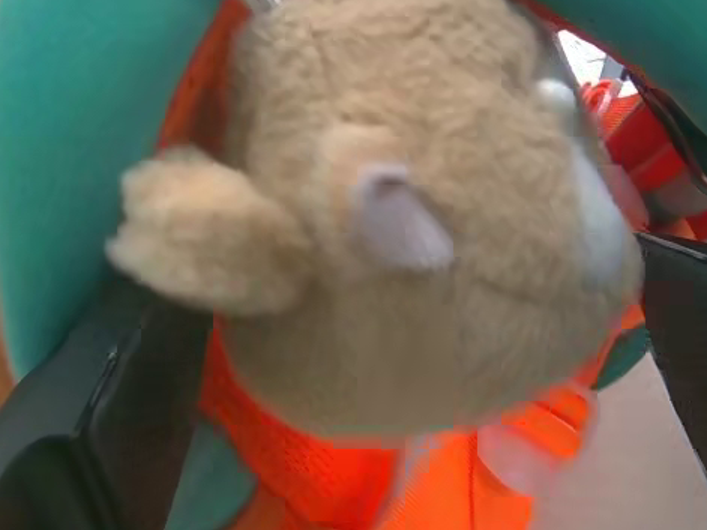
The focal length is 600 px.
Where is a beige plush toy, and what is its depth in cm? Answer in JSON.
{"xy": [418, 194], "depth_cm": 7.1}
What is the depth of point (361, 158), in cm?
7.0
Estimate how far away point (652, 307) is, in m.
0.09
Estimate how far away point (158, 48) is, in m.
0.07
